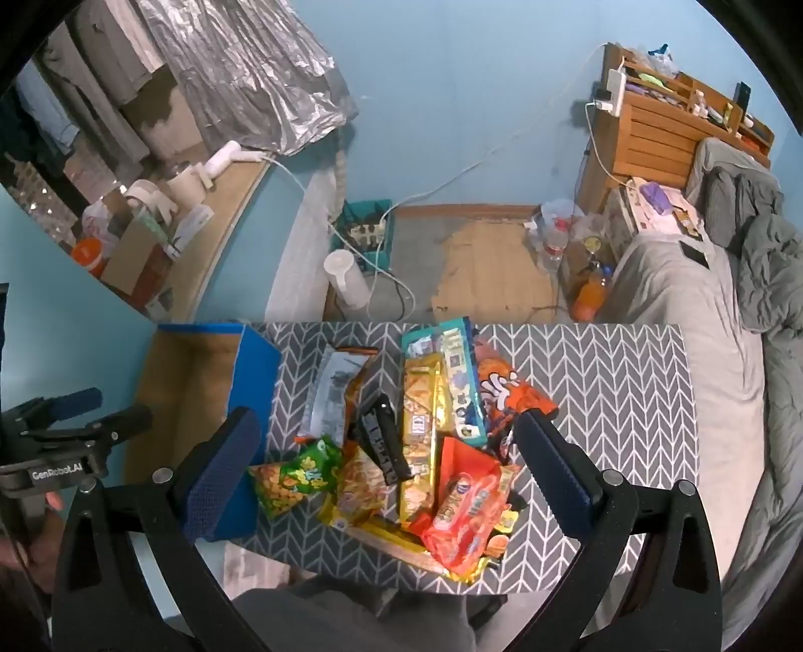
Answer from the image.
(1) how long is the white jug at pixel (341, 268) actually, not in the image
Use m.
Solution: 0.267 m.
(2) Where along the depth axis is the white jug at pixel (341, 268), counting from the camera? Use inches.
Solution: 45.2 in.
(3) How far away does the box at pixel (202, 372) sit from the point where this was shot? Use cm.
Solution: 51.1 cm.
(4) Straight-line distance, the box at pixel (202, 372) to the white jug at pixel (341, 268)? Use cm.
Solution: 72.8 cm.
